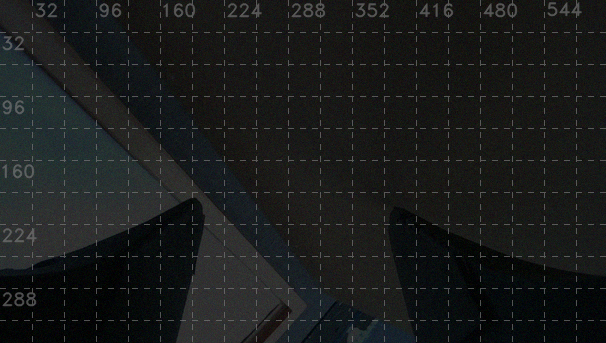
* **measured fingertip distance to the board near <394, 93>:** 2.9 inches
